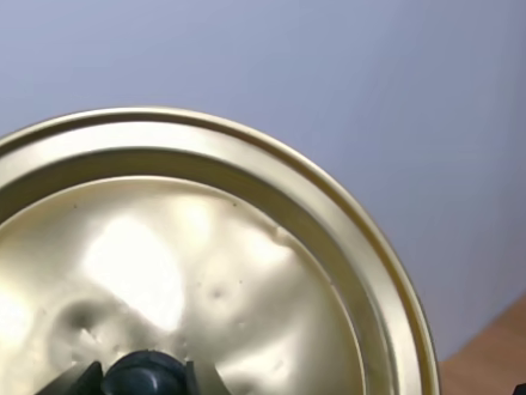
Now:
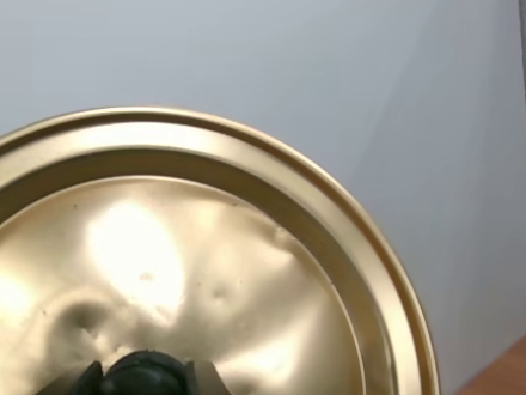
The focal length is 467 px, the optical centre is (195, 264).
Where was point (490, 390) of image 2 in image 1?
[518, 329]
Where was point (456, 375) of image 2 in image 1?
[480, 314]
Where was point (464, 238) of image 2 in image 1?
[495, 162]
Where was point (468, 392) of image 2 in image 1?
[493, 331]
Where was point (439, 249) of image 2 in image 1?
[467, 175]
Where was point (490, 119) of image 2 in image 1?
out of view
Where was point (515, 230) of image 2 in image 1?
out of view
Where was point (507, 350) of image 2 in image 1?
out of view
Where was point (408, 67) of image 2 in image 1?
out of view
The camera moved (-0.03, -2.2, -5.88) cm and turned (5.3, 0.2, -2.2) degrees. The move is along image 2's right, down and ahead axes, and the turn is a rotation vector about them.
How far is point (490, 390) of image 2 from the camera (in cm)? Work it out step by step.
In image 1: (518, 329)
Lens distortion: too large to triangulate
Depth ≈ 67.3 cm
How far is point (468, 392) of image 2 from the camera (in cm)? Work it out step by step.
In image 1: (493, 331)
Lens distortion: small
With the camera's turn undone = (493, 331) rotated by (-5.3, -0.2, 2.2) degrees = (493, 387)
Shift in x = 493 - 468 = 25 px
Pixels from centre = 493 - 195 = 298 px
Depth = (focal length · move right - pixels from centre · move ahead) / shift = (467 · (-0.03) - 298 · (-5.88)) / 25 = (-14.01 - (-1752.24)) / 25 = 1738.23 / 25 = 69.5 cm
